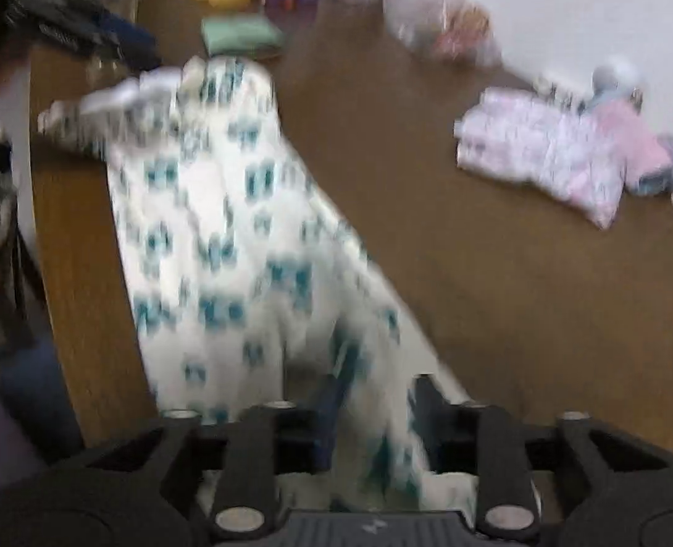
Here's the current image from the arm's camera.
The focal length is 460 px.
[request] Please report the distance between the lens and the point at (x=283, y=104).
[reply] 49.0 cm
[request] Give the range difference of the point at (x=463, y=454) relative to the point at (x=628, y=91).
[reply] -46.1 cm
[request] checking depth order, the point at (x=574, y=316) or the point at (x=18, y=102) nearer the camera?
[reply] The point at (x=574, y=316)
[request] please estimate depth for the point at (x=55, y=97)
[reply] 45.4 cm
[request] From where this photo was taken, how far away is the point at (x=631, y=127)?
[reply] 50.5 cm
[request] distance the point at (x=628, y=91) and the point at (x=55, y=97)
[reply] 78.0 cm
